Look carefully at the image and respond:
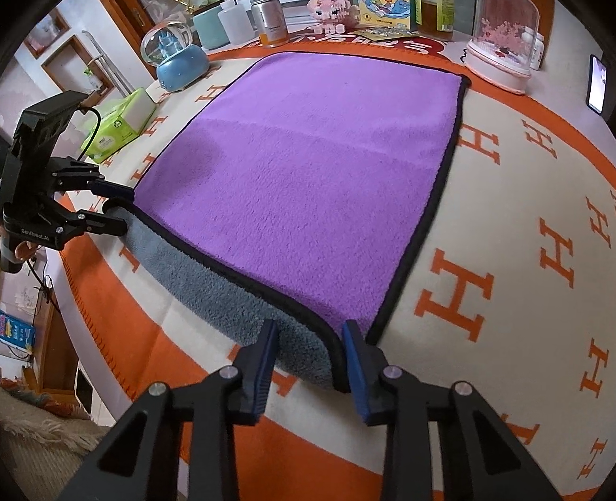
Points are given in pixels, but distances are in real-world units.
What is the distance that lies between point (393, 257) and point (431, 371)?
0.071 meters

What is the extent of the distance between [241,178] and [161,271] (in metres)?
0.098

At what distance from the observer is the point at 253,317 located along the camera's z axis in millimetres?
130

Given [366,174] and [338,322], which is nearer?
[338,322]

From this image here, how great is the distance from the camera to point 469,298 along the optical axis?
4.79 inches

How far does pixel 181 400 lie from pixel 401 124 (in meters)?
0.231

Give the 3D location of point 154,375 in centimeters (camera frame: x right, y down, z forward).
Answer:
(-12.1, 9.5, 14.2)

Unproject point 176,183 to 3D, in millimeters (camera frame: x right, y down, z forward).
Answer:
(-130, -68, 208)

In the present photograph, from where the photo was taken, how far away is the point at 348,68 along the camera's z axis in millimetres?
231

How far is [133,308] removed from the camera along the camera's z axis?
0.169 m

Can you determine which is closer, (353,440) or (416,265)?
(353,440)

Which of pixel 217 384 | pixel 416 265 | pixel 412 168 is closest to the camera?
pixel 217 384

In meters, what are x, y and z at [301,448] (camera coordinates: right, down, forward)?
(-0.004, 0.117, 0.108)

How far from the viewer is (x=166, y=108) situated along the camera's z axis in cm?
31.4

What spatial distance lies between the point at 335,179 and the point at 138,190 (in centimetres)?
22.2

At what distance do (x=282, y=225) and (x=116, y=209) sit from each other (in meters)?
0.185

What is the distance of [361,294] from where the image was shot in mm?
134

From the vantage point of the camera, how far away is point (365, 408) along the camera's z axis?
2.51 inches

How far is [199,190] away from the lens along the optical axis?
0.641 ft

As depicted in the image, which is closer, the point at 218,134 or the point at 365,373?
the point at 365,373

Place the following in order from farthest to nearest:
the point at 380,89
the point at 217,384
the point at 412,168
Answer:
the point at 380,89
the point at 412,168
the point at 217,384

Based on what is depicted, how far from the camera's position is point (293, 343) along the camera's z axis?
4.61 inches

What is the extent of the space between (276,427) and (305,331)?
68mm
